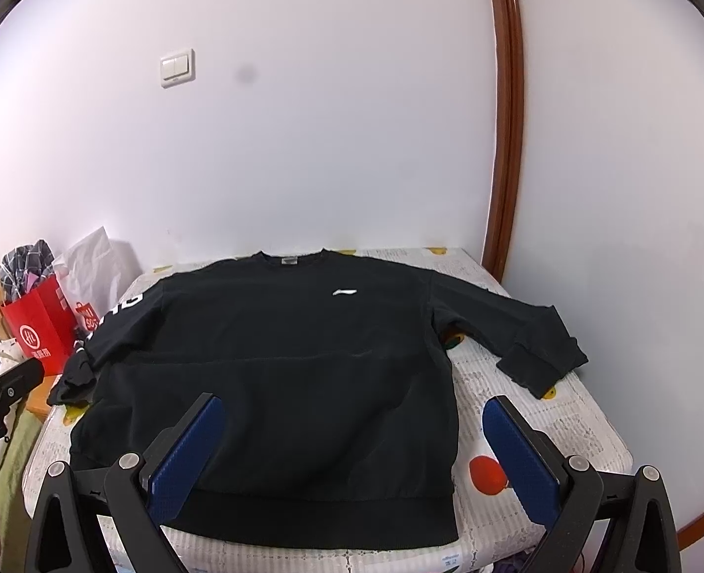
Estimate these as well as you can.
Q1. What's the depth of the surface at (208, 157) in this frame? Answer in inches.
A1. 24.7

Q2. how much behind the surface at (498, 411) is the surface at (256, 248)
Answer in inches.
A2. 26.2

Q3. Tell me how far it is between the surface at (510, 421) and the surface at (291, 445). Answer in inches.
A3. 10.8

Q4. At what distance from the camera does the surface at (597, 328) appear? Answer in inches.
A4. 17.9

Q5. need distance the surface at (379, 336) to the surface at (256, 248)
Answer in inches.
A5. 17.6

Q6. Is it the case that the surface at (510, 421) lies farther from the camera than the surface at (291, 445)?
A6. nope

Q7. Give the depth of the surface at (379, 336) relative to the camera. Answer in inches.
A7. 18.5

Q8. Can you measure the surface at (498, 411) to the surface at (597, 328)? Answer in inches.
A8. 22.2

